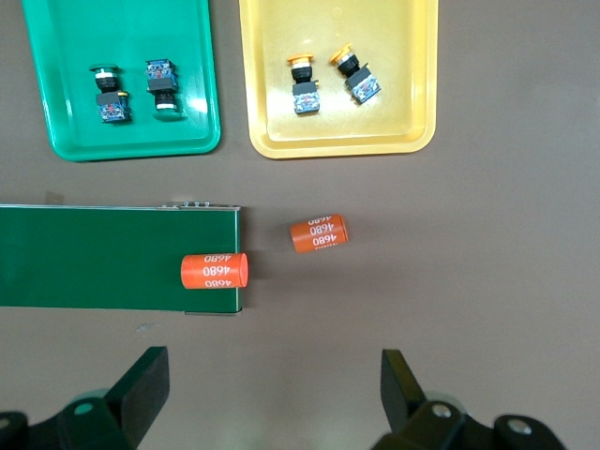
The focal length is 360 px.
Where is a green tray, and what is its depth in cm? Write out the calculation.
Location: (76, 35)
Endpoints: (39, 81), (213, 70)
Apparent size = √((213 - 39)² + (81 - 70)²) = 174 px
Real size ≈ 24.9 cm
Depth = focal length · real size / apparent size = 360 · 24.9 / 174 = 51.5 cm
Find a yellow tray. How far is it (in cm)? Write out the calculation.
Location: (392, 33)
Endpoints: (246, 79), (436, 79)
Apparent size = 436 - 246 = 190 px
Real size ≈ 26.7 cm
Depth = focal length · real size / apparent size = 360 · 26.7 / 190 = 50.6 cm
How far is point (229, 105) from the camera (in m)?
0.535
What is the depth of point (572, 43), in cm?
50.9
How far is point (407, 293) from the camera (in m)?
0.589
